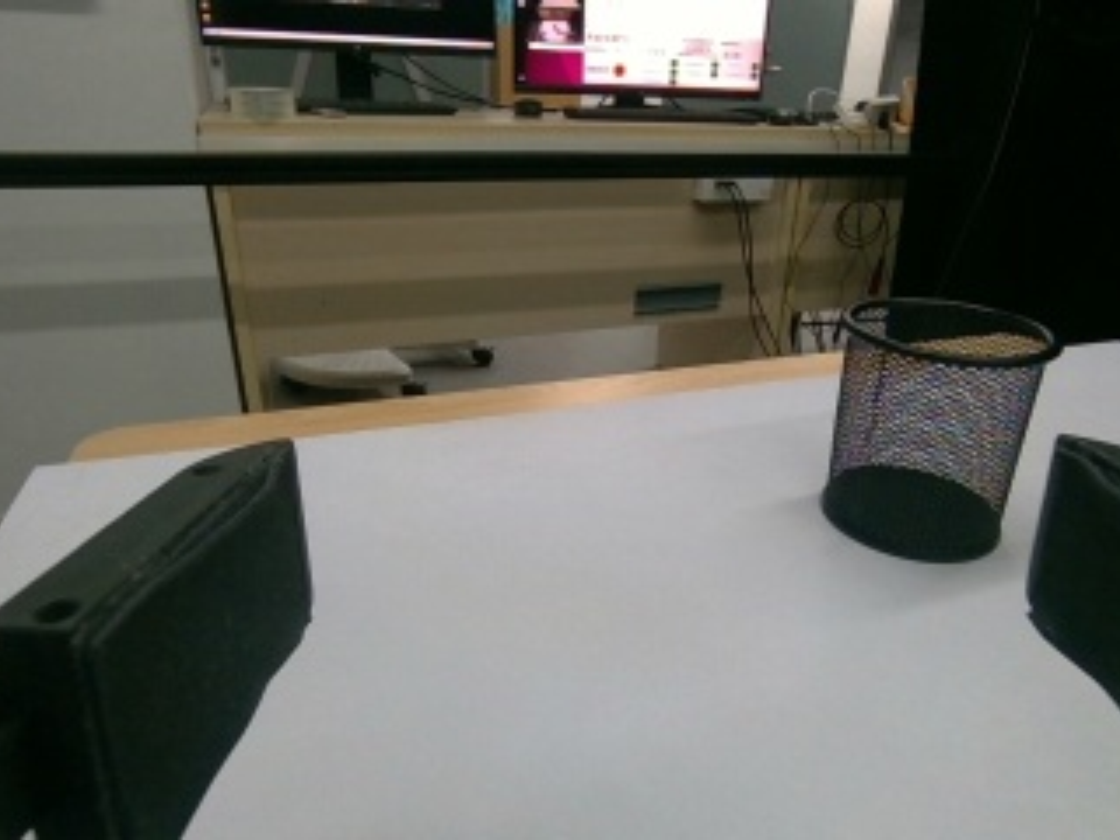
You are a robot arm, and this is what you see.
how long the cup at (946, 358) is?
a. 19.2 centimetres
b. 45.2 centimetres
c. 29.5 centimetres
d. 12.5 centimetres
d
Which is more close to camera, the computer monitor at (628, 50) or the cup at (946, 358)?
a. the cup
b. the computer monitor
a
